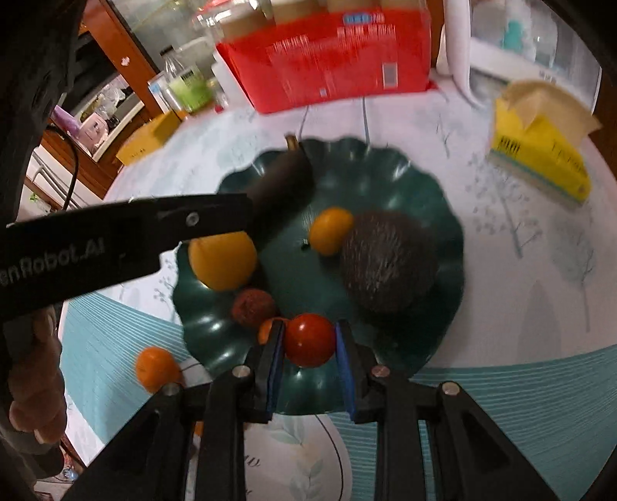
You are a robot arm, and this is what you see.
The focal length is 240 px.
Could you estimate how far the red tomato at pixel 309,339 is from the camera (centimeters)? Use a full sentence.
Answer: The camera sees the red tomato at pixel 309,339 at a depth of 11.3 centimeters.
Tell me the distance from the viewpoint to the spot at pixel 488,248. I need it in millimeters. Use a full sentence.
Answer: The depth of the spot at pixel 488,248 is 152 millimeters.
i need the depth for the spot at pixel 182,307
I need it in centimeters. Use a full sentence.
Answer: The estimated depth of the spot at pixel 182,307 from the camera is 17.7 centimeters.
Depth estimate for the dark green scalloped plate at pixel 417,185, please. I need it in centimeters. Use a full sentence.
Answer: The distance from the camera to the dark green scalloped plate at pixel 417,185 is 16.7 centimeters.
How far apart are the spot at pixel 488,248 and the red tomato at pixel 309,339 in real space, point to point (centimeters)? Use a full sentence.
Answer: The red tomato at pixel 309,339 lies at a distance from the spot at pixel 488,248 of about 15.9 centimeters.
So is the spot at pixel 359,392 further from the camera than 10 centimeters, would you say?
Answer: nope
